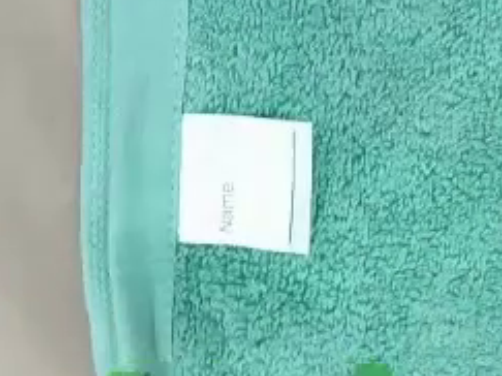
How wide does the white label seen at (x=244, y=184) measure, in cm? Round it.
About 3 cm
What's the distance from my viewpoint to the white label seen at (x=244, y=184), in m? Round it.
About 0.18 m
